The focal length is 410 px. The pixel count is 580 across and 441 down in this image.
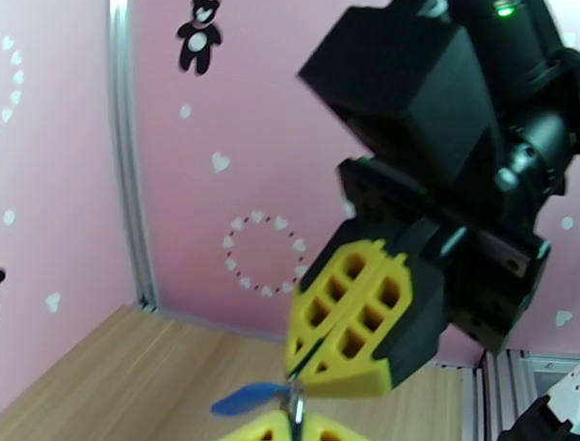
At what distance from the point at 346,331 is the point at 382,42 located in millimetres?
104

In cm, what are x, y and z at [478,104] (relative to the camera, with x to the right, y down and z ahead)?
(5.3, -3.3, 10.2)

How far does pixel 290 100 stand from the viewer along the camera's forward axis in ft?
2.149

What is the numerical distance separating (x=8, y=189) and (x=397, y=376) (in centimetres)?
64.3

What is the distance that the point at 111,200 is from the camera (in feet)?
2.578

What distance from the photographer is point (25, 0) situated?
0.485 metres

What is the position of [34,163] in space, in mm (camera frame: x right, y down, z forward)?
(-440, -100, 583)

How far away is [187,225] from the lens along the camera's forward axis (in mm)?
807

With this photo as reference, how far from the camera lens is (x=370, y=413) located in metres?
0.538

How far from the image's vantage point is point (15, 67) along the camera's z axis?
50.8 centimetres

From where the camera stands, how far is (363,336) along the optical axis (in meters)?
0.145

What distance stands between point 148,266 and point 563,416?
2.736 ft

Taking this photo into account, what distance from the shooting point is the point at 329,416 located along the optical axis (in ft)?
1.772

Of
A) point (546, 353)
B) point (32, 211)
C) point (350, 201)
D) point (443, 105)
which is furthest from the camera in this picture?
point (546, 353)

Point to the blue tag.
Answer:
(248, 400)

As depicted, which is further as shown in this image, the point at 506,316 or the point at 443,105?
the point at 506,316

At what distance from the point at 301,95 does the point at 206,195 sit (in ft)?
0.877

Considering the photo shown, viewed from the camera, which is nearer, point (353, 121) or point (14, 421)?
point (353, 121)
